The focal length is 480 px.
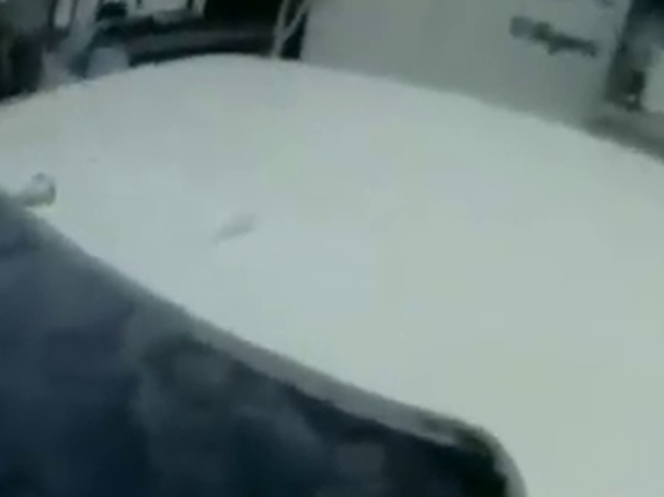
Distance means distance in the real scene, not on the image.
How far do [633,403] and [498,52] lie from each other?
2392mm

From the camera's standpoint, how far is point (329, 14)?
101.27 inches

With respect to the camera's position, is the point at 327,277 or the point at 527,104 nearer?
the point at 327,277

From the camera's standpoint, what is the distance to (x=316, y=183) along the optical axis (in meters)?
0.325

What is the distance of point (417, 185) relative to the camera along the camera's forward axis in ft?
1.097

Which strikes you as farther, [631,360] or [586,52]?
[586,52]

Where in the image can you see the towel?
(52,453)

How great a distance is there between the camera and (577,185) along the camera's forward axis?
1.263ft

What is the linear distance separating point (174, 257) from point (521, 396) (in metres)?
0.173

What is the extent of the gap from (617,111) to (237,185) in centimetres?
164.5

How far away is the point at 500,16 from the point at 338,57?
94.2cm

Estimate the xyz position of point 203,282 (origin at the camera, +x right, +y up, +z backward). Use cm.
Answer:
(-5.9, -1.3, -21.1)

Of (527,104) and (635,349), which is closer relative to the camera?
(635,349)

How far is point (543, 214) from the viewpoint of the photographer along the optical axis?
12.16 inches

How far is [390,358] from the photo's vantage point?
17.1 cm

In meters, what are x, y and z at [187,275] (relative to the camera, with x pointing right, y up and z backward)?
(-0.068, -0.010, -0.215)

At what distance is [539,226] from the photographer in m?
0.290

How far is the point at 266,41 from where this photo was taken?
256.8 centimetres
